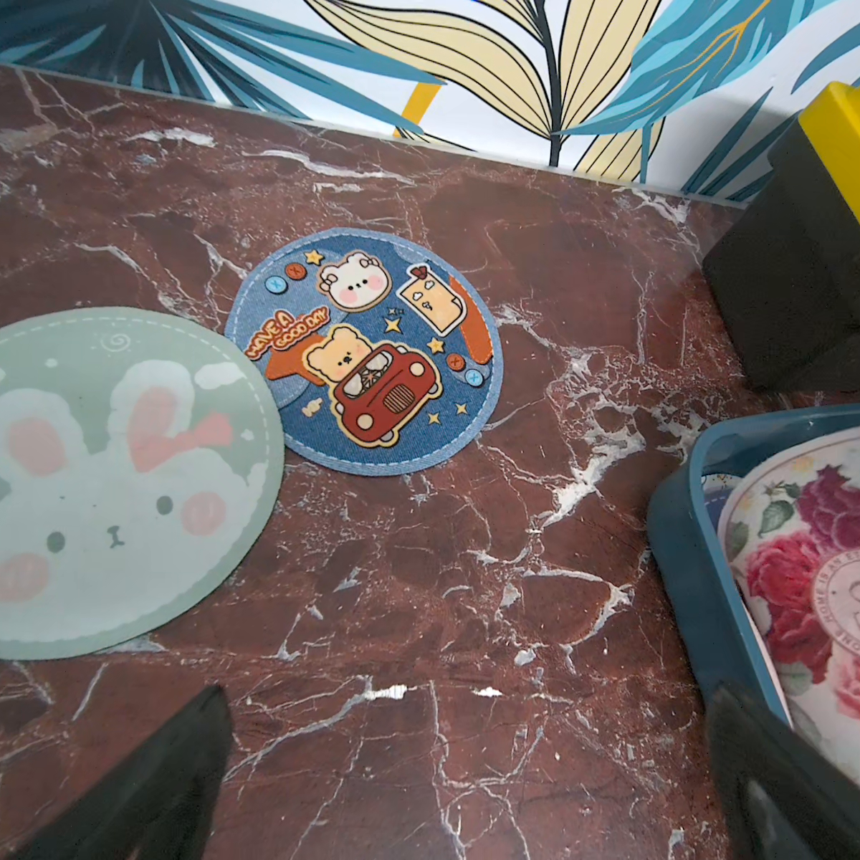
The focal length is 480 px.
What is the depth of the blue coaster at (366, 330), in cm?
33.1
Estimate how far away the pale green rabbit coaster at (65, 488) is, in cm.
25.0
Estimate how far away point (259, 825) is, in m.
0.21
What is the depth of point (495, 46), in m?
0.40
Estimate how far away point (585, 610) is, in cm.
29.3
